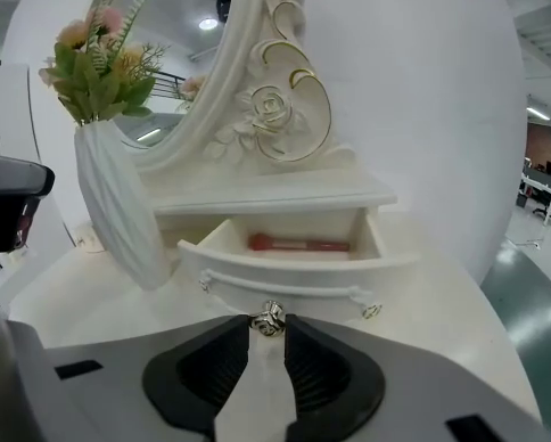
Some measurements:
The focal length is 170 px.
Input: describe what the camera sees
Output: A gripper's black fingertips are at the knob of a white vanity drawer with a red, brush-like stick inside, with an ornate mirror above and a vase of flowers on the left.
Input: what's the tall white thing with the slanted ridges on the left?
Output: It's a white vase with flowers and green leaves in it.
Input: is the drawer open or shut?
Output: open
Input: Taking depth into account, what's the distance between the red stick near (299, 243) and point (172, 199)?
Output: 0.194 m.
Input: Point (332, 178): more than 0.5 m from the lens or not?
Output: Nope.
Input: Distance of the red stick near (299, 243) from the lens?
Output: 0.200 m.
